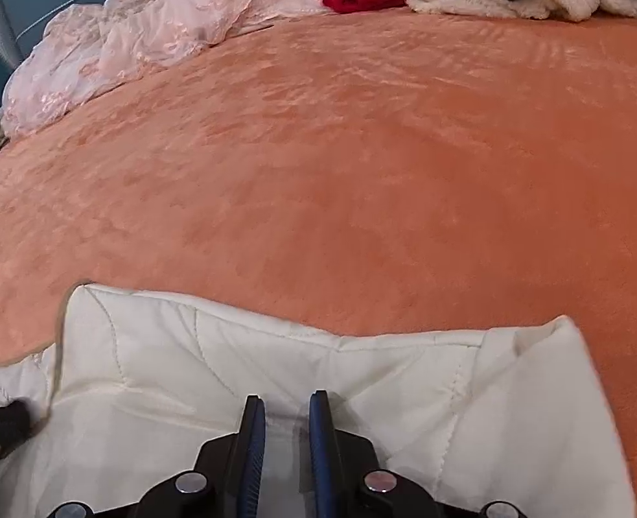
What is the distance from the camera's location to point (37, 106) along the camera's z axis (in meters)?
0.81

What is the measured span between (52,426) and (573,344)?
0.19 meters

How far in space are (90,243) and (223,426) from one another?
0.631 feet

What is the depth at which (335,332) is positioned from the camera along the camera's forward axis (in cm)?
14.2

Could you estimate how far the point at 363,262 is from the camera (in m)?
0.17

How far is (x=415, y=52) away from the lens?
38.8cm

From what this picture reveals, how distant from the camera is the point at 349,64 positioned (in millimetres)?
394

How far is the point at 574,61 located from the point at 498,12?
271mm

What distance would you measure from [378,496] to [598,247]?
141 mm

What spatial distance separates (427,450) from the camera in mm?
100

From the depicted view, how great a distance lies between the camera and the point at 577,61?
31.8 cm

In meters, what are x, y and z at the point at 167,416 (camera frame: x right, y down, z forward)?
(-0.051, 0.053, 0.122)

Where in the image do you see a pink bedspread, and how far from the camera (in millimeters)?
(159, 30), 776 millimeters

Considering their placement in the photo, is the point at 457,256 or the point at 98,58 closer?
the point at 457,256

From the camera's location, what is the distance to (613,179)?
171mm

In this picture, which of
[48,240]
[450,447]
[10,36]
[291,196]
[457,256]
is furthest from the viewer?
[10,36]

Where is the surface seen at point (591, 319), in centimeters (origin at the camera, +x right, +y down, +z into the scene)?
(9.9, 1.8, 11.8)

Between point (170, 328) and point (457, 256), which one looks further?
point (457, 256)
